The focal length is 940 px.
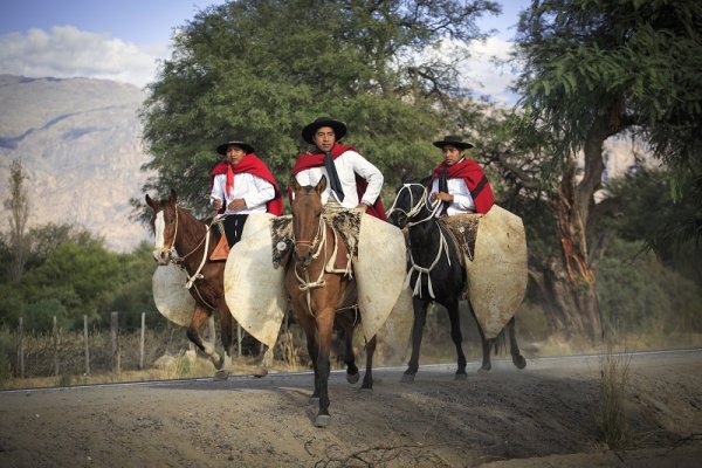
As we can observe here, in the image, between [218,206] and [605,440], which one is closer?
[605,440]

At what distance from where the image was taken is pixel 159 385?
12523mm

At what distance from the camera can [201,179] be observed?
26859mm

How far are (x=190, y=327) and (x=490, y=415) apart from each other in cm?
444

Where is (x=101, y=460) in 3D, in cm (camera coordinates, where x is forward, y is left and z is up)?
(779, 208, -188)

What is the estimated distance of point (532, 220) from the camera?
32469mm

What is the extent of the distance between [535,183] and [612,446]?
812 inches

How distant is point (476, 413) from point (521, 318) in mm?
24873

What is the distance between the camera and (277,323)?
10891mm

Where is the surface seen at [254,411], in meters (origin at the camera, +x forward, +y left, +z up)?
(9.40, 0.97, -1.78)

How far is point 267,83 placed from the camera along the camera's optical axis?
25.6 meters

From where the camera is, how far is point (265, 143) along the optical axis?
2525cm

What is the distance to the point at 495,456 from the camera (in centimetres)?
972

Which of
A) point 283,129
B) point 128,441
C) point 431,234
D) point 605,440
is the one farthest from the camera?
point 283,129

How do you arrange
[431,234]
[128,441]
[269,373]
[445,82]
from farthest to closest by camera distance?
1. [445,82]
2. [269,373]
3. [431,234]
4. [128,441]

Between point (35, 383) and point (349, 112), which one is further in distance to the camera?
point (349, 112)

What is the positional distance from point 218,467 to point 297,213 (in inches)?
103

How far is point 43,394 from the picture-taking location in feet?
35.7

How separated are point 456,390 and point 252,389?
8.15 feet

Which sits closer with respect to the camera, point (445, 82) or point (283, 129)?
point (283, 129)

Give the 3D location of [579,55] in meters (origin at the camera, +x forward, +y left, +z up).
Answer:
(9.77, -2.39, 1.86)

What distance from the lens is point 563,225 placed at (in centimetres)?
2945

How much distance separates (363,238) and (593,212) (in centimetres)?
2197
